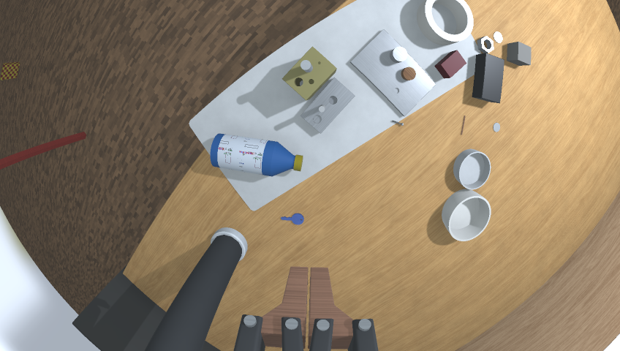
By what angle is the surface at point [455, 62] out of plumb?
Around 90 deg.

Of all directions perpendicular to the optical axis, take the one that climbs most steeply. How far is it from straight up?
Around 71 deg.

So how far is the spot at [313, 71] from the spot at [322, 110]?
Around 6.4 cm.

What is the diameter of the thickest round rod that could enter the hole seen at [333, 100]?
Around 1.6 cm.

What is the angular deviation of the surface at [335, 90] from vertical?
Around 90 deg.

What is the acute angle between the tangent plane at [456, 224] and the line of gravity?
Around 89 deg.

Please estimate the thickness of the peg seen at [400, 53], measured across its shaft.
Around 2.8 cm.

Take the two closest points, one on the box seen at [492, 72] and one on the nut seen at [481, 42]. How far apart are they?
Around 0.8 cm.

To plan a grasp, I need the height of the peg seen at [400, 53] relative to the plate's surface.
Around 2.5 cm.

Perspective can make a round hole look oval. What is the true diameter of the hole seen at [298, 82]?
Around 1.4 cm.

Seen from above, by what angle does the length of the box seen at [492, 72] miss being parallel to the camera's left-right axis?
Around 85 deg.

